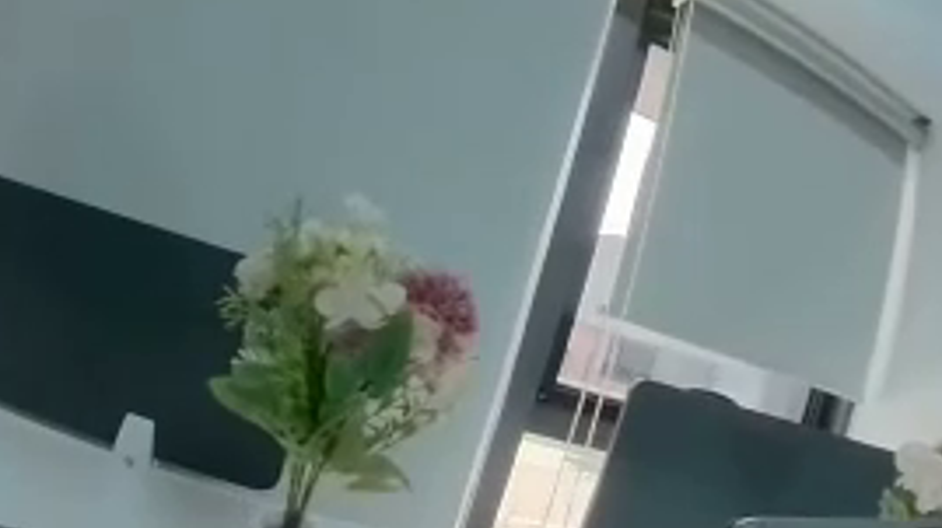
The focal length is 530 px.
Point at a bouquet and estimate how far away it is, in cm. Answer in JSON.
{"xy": [351, 354], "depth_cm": 27.0}
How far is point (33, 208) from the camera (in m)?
0.463
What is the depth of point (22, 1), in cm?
59.7
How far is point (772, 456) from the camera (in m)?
0.614
